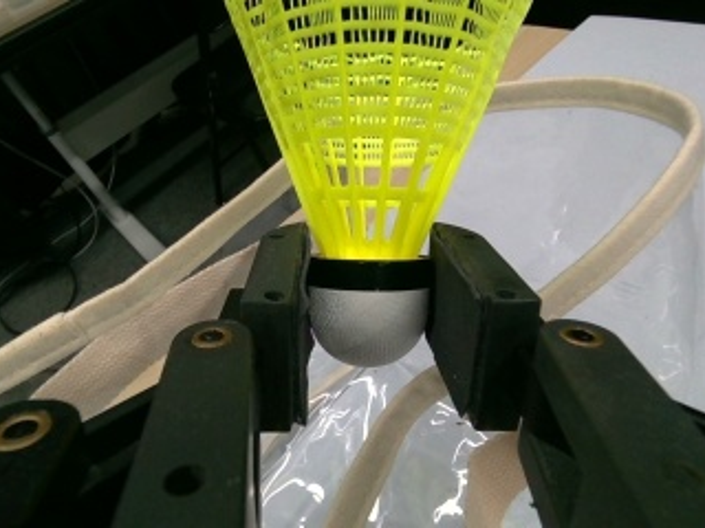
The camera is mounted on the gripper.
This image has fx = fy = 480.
the yellow shuttlecock at (371, 166) depth:
9.3 cm.
point (318, 86) camera range:
8.7 cm.
3D distance between point (496, 471) and the yellow shuttlecock at (371, 166):
10.7 cm.
depth order point (14, 280) vs point (620, 150) - farther:
Point (14, 280).
point (496, 471) behind point (410, 185) (depth):
5.3 cm.
